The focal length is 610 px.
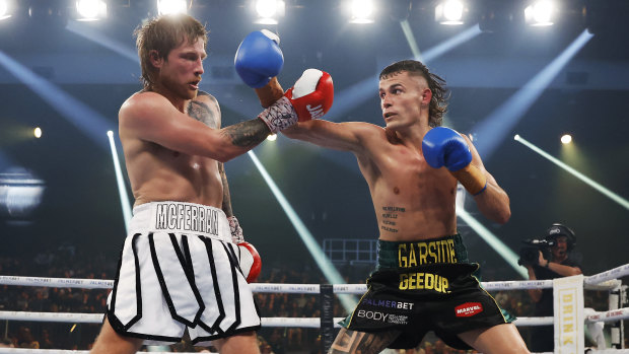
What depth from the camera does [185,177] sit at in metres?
1.91

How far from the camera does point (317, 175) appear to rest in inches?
494

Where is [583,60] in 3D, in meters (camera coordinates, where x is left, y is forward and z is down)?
(-4.50, 10.16, -1.95)

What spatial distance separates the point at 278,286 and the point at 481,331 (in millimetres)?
1648

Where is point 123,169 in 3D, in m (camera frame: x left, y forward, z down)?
(3.69, 11.73, -0.14)

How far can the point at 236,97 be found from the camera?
1069 cm

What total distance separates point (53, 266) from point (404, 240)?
10787 millimetres

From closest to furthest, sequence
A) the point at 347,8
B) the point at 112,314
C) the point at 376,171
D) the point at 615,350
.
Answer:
the point at 112,314
the point at 376,171
the point at 615,350
the point at 347,8

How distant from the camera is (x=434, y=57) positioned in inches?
365

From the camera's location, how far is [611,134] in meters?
11.3

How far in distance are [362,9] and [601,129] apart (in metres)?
6.08

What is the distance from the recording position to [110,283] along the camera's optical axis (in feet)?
11.8

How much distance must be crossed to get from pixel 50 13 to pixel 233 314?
702 centimetres

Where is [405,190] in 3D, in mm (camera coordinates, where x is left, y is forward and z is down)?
(-353, 2365, 51)

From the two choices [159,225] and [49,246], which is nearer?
[159,225]

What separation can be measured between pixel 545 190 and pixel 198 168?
11620 millimetres

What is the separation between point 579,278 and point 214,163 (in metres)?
2.21

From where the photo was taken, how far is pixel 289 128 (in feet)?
7.59

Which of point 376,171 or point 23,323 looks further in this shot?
point 23,323

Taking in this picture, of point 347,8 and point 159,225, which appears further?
point 347,8

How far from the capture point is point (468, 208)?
12016mm

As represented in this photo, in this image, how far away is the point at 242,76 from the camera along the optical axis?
2.08 meters

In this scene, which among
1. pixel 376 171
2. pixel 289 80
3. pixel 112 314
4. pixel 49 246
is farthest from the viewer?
pixel 49 246
